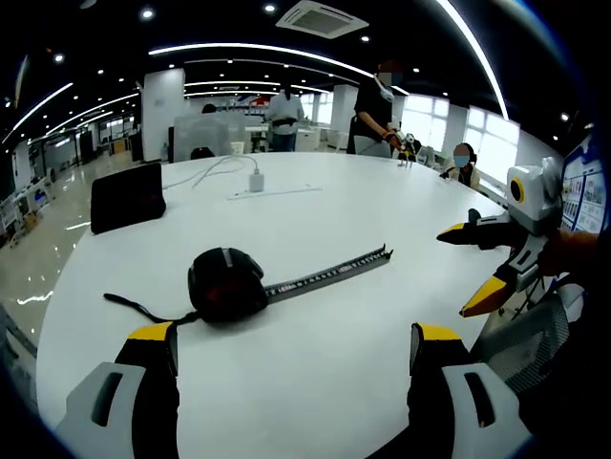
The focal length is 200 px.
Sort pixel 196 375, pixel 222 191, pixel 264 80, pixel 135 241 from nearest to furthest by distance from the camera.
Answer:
pixel 196 375, pixel 135 241, pixel 222 191, pixel 264 80

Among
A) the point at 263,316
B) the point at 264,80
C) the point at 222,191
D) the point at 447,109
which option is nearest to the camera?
the point at 263,316

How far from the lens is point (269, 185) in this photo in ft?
2.121

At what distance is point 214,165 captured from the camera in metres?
0.836

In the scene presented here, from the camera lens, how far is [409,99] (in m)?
4.616

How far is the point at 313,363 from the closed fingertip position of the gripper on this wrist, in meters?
0.118

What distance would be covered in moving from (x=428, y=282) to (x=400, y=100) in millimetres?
7083

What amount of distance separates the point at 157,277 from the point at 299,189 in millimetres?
481

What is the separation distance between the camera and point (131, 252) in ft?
1.005

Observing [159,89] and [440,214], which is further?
[159,89]

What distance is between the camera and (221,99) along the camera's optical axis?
5.075m

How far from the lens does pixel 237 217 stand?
450 millimetres

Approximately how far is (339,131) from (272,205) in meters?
5.811

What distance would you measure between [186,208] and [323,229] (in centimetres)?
35.4

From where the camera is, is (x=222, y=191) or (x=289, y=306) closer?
(x=289, y=306)

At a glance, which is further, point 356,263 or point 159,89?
point 159,89

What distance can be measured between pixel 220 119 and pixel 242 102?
5.627m

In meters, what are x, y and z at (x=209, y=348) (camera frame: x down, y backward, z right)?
(0.136, -0.195, -0.107)

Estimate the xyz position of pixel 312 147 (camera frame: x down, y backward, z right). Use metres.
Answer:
(-1.877, -4.131, 0.274)

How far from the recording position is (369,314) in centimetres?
25.6

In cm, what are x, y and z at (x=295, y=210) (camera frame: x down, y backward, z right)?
(-5.7, -50.2, -1.2)

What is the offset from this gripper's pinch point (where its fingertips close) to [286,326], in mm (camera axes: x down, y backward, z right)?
(57, -119, -20)

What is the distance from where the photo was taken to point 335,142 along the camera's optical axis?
5.426 meters

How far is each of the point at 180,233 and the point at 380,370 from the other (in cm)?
42.9

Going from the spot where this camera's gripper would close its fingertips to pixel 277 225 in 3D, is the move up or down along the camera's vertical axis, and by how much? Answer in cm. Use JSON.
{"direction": "up", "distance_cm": 7.7}

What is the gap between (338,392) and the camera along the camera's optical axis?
0.537ft

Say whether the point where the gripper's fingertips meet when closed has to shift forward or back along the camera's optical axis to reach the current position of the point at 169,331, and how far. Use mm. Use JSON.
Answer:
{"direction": "back", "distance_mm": 35}
